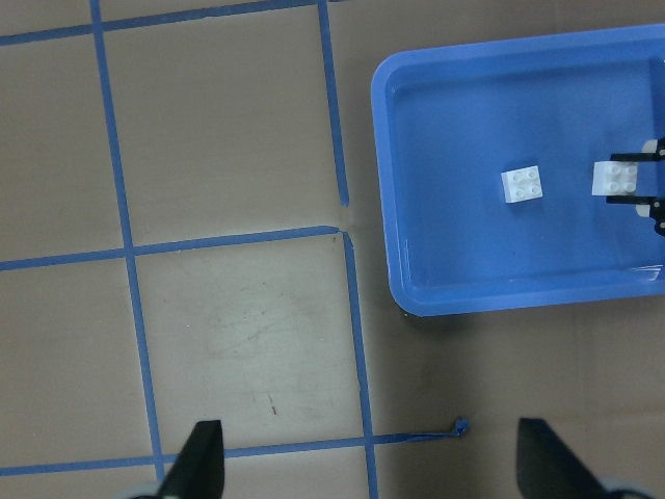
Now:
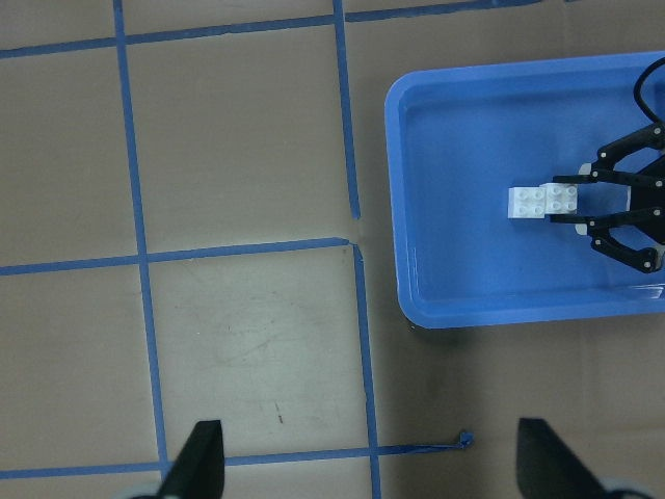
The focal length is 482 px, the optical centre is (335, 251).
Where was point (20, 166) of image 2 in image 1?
[0, 161]
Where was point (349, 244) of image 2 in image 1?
[339, 232]
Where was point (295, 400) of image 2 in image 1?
[288, 392]
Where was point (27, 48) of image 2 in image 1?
[2, 38]
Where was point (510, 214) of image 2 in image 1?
[508, 199]
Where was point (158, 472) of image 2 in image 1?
[153, 466]
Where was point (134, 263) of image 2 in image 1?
[120, 257]
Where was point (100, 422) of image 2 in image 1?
[92, 418]
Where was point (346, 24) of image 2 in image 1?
[329, 4]
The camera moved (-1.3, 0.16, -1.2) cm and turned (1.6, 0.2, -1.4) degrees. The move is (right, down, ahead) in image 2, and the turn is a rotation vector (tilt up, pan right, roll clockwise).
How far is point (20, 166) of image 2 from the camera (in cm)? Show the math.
In image 1: (0, 161)
Lens distortion: small
With the camera's turn undone = (0, 161) rotated by (-1.6, -0.2, 1.4) degrees = (1, 167)
Disparity in x = 1 - 20 = -19 px
Pixels from centre = 1 - 335 = -334 px
Depth = (focal length · move right - pixels from centre · move ahead) / disparity = (482 · (-1.3) - (-334) · (-1.2)) / (-19) = (-626.6 - 400.8) / (-19) = -1027.4 / (-19) = 54.1 cm
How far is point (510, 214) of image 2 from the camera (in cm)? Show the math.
In image 1: (508, 199)
Lens distortion: small
With the camera's turn undone = (508, 199) rotated by (-1.6, -0.2, 1.4) degrees = (507, 217)
Disparity in x = 507 - 510 = -3 px, too small to triangulate
Depth ≈ 51.5 cm
